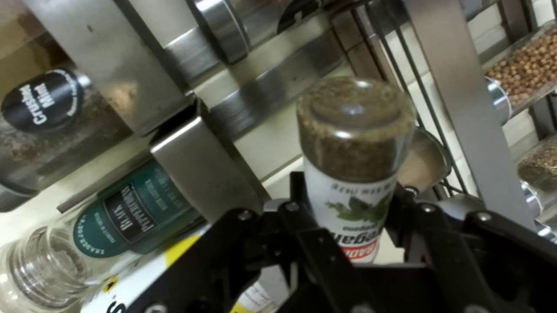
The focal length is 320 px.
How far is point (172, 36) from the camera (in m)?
0.195
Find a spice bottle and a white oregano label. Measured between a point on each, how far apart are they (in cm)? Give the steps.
Spice bottle: pixel (76, 251), depth ≈ 16.1 cm
White oregano label: pixel (349, 203), depth ≈ 12.9 cm
Gap in the image plane ≈ 13.3 cm
Depth gap = 16.1 − 12.9 = 3.2 cm
Straight-line distance = √(gap in the image plane² + depth gap²) = √(13.3² + 3.2²) = 13.7 cm
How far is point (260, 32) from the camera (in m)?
0.169
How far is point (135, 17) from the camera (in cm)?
18.6
